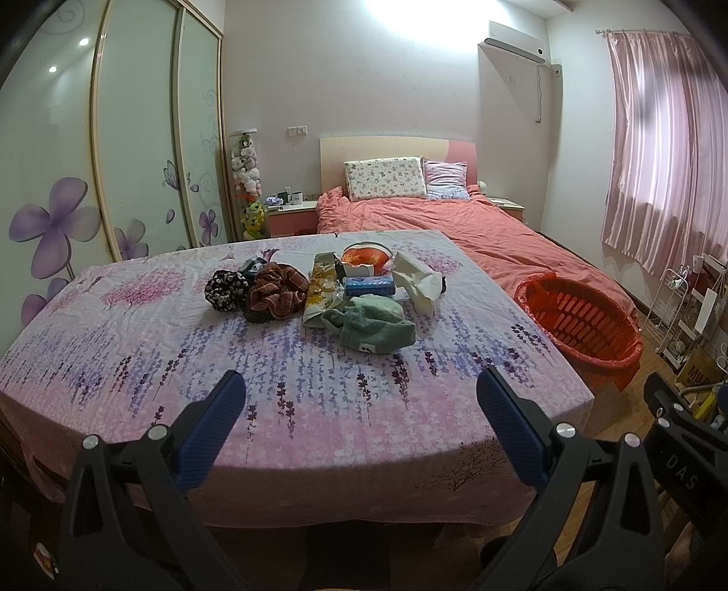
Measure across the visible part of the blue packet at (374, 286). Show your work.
True size ≈ 7.2 cm
Edges: (344, 286), (395, 286)
Size in pixels = 395 - 344 = 51 px
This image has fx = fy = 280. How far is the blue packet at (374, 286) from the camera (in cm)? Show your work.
Distance from the camera = focal length · true size / size in pixels = 280 · 7.2 / 51 = 39.5 cm
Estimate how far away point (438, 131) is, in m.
2.191
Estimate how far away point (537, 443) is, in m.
0.062
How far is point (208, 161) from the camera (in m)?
1.717
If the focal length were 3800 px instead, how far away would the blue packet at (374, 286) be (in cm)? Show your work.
Distance from the camera = focal length · true size / size in pixels = 3800 · 7.2 / 51 = 536.5 cm
